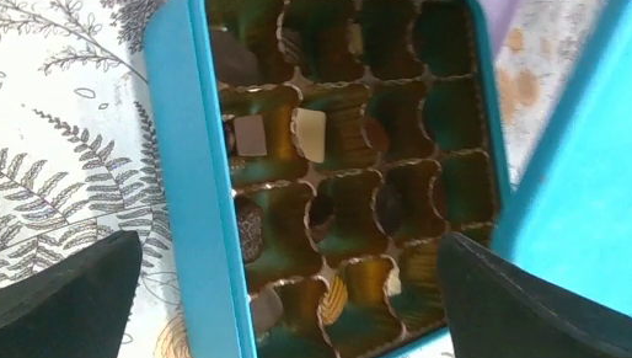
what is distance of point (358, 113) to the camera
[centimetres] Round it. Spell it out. twenty-six centimetres
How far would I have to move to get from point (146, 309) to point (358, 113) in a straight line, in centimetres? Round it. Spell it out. fourteen centimetres
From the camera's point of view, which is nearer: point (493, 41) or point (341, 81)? point (341, 81)
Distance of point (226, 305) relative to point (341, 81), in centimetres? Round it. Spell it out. twelve centimetres
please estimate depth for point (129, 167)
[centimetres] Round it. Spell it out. twenty-four centimetres
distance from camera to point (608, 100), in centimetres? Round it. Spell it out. eighteen centimetres
